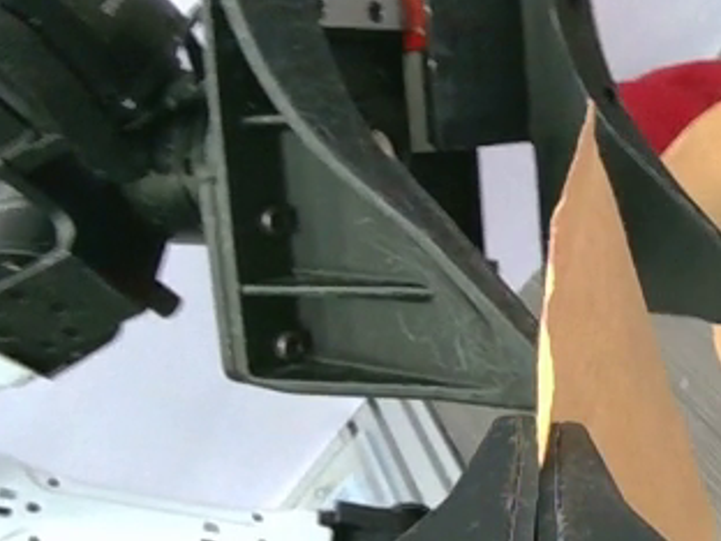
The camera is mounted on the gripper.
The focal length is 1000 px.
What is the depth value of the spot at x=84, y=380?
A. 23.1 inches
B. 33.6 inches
B.
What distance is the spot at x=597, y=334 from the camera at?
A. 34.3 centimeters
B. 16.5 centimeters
B.
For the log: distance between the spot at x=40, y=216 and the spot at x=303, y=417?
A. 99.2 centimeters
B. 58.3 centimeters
B.
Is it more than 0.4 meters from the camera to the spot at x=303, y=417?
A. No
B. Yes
B.
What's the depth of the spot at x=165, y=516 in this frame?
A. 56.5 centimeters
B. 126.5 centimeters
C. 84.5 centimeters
A.
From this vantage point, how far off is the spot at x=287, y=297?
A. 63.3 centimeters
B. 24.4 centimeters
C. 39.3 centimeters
B.
